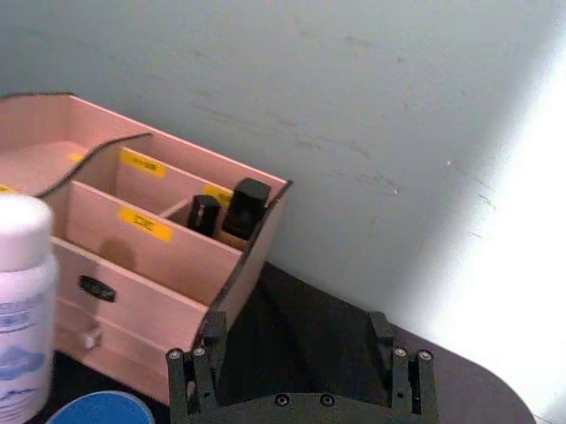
**Where along the depth axis is pixel <308, 102>, counting from the camera, in millimeters? Return JSON.**
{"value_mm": 400}

**What's the range from the camera to pixel <69, 19>, in millimeters? Return JSON.**
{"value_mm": 458}

**I want to know how far pixel <339, 335> is from the camera. Measure in millimeters. Return JSON.**
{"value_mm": 380}

**Could you estimate how far pixel <407, 102> is from the camera, in millimeters? Return JSON.**
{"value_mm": 370}

**please estimate depth for pixel <460, 257>
Measure in millimeters. Return JSON.**
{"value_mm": 406}

**If I'm looking through this camera, how far away is pixel <401, 74>, in millimeters? Return JSON.**
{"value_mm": 363}

